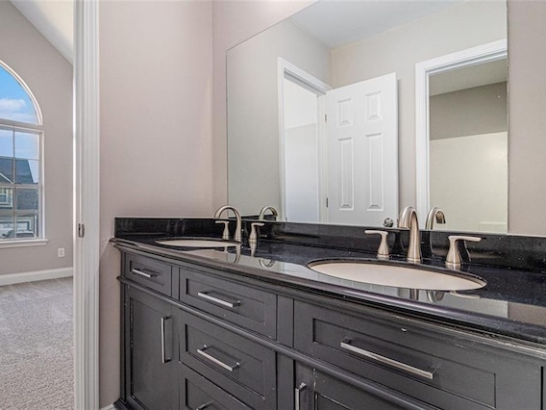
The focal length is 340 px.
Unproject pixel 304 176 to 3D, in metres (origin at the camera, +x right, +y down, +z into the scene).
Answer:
(0.16, -0.14, 1.68)

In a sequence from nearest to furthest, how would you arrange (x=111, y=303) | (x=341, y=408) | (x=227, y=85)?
(x=341, y=408), (x=111, y=303), (x=227, y=85)

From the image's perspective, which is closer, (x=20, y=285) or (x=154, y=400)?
(x=154, y=400)

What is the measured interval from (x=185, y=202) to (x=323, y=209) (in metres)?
0.92

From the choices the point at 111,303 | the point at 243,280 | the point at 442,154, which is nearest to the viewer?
the point at 243,280

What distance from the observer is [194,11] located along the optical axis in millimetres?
2107

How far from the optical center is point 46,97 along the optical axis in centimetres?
466

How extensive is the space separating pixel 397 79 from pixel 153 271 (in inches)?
50.0

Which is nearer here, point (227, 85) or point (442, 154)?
point (442, 154)

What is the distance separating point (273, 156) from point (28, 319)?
2.85 metres

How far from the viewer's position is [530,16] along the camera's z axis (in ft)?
3.32

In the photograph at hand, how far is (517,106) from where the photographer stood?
1.03m

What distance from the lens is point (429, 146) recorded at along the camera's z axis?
1.24 m

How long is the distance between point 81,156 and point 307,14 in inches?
50.6

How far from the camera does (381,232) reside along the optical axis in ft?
4.00

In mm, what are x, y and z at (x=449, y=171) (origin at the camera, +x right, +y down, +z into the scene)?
(624, -117, 1186)

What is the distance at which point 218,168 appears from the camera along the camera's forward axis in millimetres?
2169

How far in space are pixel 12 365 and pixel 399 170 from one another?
2.65 meters

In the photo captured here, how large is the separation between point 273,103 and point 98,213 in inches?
42.0

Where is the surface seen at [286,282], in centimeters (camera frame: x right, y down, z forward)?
(3, 18, 80)

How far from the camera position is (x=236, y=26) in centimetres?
203

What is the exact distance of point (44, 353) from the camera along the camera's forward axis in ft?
7.86

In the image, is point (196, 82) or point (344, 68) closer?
point (344, 68)
